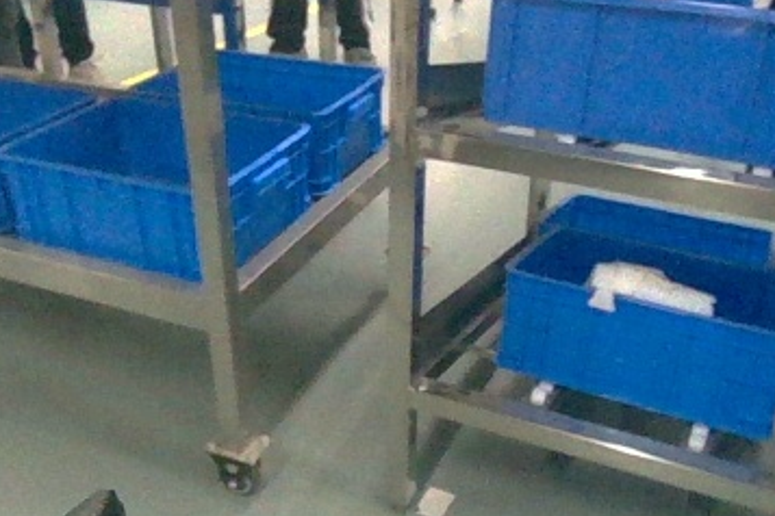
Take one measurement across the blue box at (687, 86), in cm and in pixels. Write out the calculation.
Real size ~ 16.6 cm
Edges: (680, 150), (697, 6)
Size in the image = sqrt((697 - 680)**2 + (150 - 6)**2) = 145 px
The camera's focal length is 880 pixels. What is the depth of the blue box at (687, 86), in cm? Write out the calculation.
Depth = focal length * real size / size in the image = 880 * 16.6 / 145 = 100.7 cm
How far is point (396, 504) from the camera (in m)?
1.489
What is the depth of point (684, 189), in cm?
101.7
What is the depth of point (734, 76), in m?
1.008
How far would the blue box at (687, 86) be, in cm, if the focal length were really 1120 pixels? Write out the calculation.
Depth = focal length * real size / size in the image = 1120 * 16.6 / 145 = 128.2 cm
